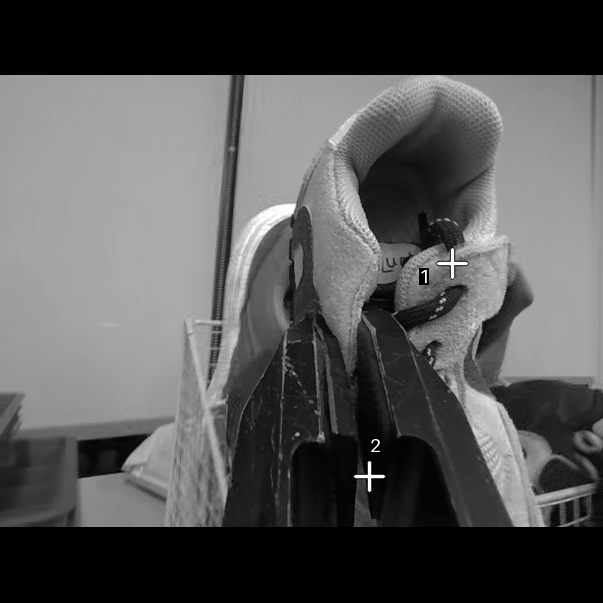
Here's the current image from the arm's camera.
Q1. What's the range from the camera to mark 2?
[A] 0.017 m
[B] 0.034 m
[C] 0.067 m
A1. [C]

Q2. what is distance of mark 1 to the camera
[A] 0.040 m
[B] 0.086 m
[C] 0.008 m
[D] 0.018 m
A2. [B]

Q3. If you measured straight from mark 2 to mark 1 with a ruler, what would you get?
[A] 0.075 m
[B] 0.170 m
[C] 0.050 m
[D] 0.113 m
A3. [C]

